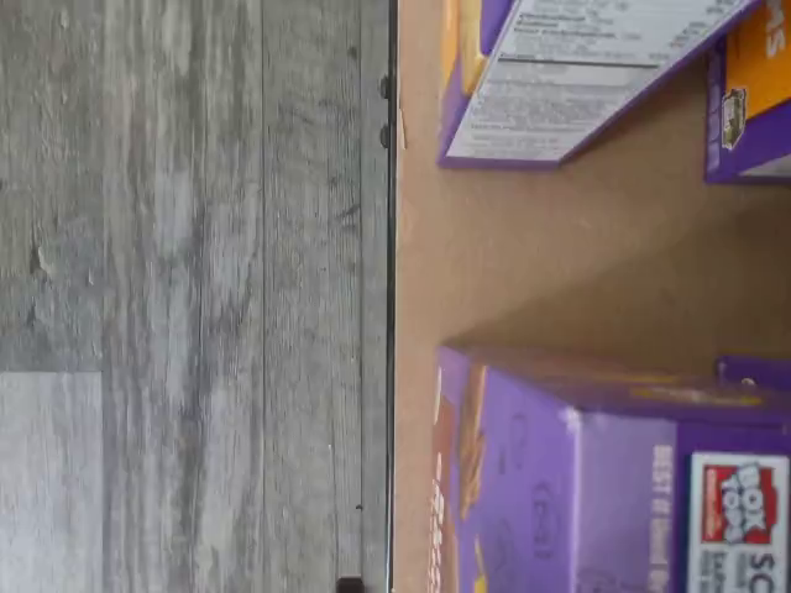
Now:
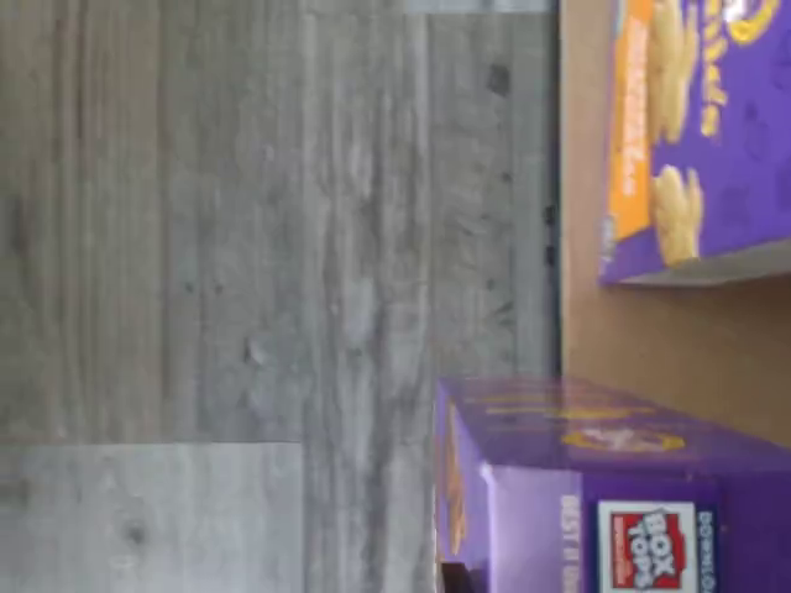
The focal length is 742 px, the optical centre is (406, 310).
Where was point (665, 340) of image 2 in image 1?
[514, 233]
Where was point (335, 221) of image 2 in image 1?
[144, 102]
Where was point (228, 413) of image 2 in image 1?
[10, 334]
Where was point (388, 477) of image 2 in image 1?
[208, 411]
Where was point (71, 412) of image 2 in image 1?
out of view
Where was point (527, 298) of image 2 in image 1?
[376, 200]
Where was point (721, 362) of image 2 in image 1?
[580, 260]
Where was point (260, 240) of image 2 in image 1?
[50, 123]
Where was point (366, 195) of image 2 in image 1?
[183, 71]
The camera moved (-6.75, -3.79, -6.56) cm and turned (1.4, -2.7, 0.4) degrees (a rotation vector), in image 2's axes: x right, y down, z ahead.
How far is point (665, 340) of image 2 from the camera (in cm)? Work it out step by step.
Match in image 1: (514, 233)
Lens distortion: small
Corrected for the turn = (514, 233) rotated by (-1.4, 2.7, -0.4) degrees = (549, 250)
Parallax in x = 549 - 665 = -116 px
Pixels from centre = 549 - 406 = 143 px
Depth = (focal length * move right - pixels from centre * move ahead) / parallax = (742 * (-6.75) - 143 * (-6.56)) / (-116) = (-5008.5 - (-938.08)) / (-116) = -4070.42 / (-116) = 35.1 cm
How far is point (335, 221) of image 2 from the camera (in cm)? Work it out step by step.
Match in image 1: (144, 102)
Lens distortion: small
Corrected for the turn = (144, 102) rotated by (-1.4, 2.7, -0.4) degrees = (183, 126)
Parallax in x = 183 - 335 = -152 px
Pixels from centre = 183 - 406 = -223 px
Depth = (focal length * move right - pixels from centre * move ahead) / parallax = (742 * (-6.75) - (-223) * (-6.56)) / (-152) = (-5008.5 - 1462.88) / (-152) = -6471.38 / (-152) = 42.6 cm
